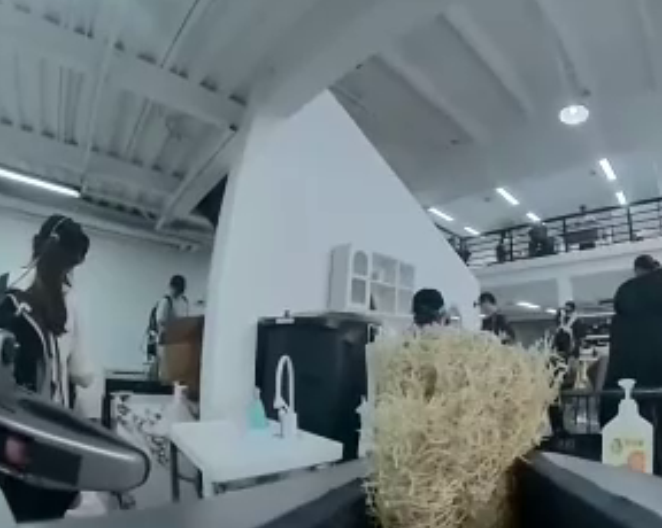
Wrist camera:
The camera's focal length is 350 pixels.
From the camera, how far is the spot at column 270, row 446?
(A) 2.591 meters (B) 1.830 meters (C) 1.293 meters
C
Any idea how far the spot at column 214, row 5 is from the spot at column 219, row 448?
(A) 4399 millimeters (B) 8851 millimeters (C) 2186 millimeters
C
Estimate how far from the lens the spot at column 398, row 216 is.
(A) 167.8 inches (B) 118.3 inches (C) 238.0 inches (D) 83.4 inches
A
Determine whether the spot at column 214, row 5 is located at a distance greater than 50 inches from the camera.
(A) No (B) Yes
B
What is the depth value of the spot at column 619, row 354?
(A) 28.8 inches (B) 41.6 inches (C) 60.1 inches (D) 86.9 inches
B
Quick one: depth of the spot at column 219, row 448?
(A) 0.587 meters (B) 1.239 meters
B
